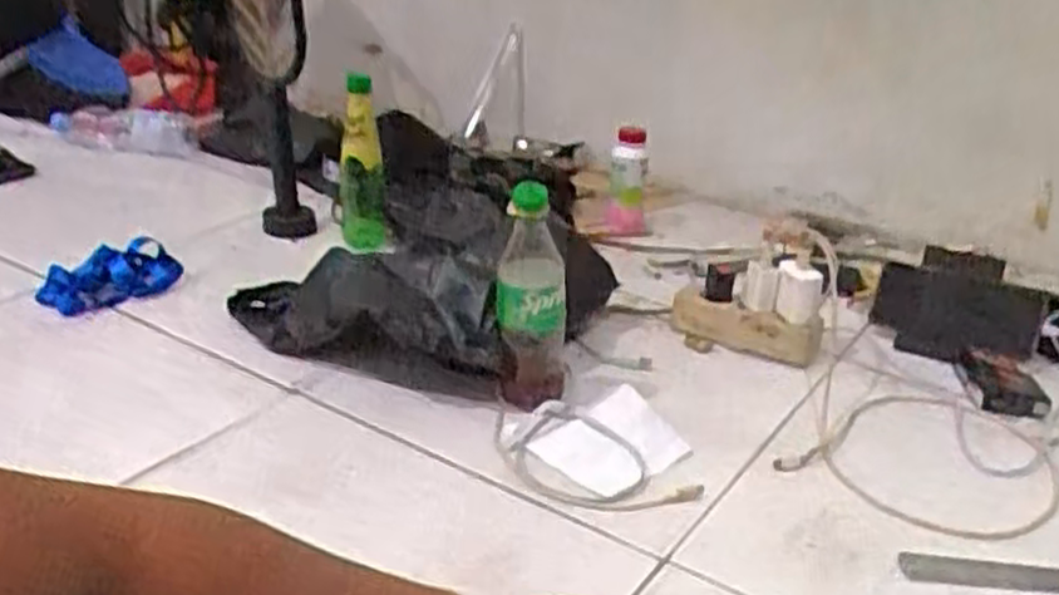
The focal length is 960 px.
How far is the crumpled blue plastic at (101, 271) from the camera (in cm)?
108.2
